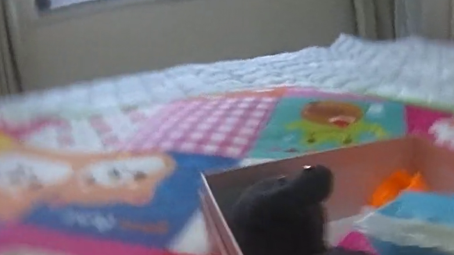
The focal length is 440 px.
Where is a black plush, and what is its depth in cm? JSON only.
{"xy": [279, 216], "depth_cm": 25.4}
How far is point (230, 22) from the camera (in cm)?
209.5
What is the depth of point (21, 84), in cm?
177.2
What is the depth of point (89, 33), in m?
1.912
